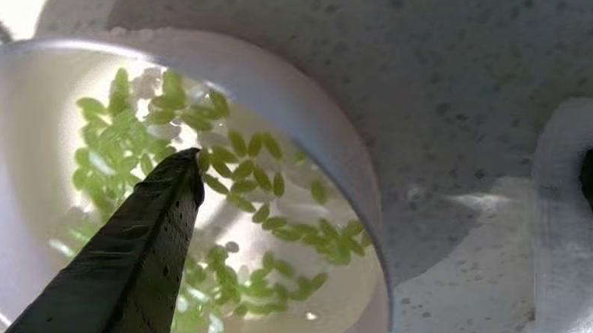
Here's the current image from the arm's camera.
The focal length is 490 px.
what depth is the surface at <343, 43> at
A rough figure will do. 5 in
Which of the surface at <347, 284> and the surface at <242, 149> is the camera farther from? the surface at <347, 284>
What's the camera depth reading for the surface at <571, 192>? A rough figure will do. 5 in
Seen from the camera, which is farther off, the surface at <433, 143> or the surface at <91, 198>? the surface at <91, 198>
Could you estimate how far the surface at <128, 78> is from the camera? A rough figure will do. 5 in
